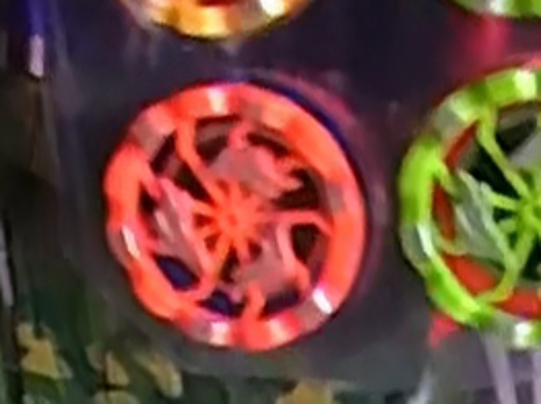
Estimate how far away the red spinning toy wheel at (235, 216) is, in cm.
24.1
